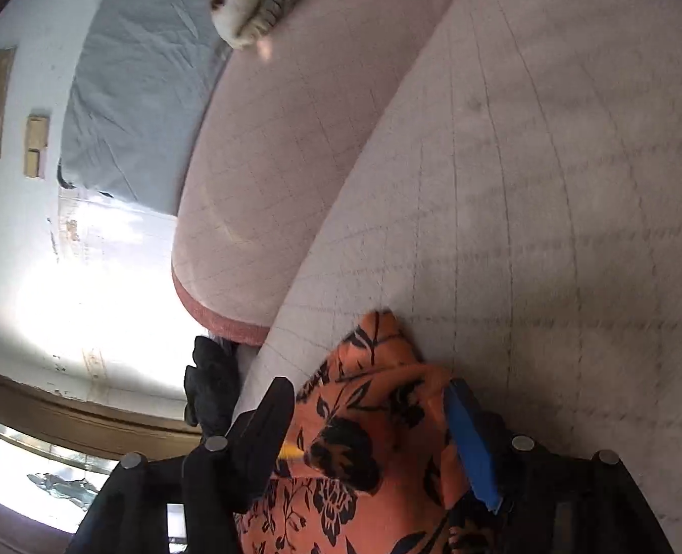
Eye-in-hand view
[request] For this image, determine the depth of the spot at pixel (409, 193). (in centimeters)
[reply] 23.1 cm
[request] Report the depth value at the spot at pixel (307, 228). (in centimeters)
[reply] 42.1 cm
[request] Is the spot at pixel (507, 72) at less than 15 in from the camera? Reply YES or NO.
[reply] YES
